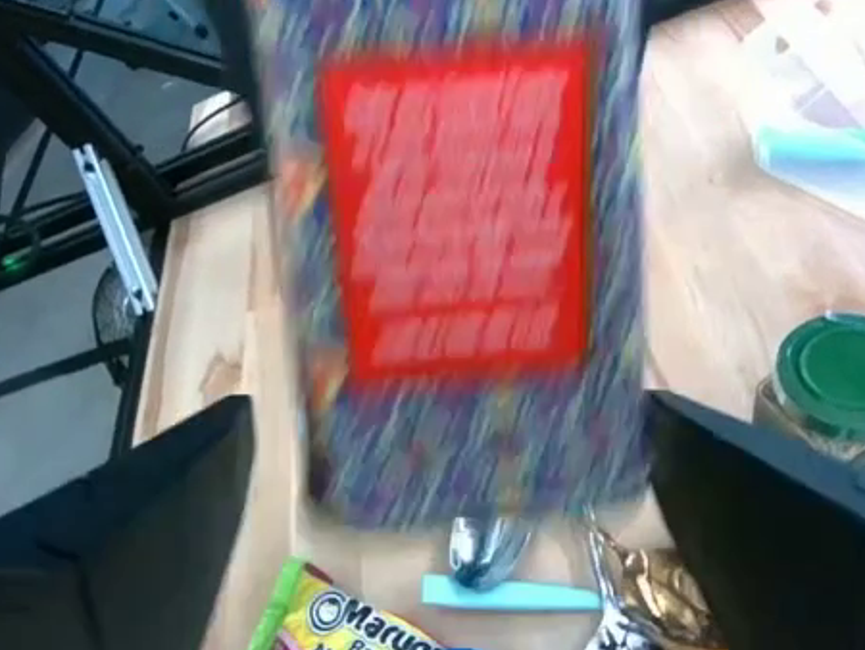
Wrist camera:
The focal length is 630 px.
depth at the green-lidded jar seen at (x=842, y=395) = 21 cm
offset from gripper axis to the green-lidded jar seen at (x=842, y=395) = Right 14 cm, down 4 cm
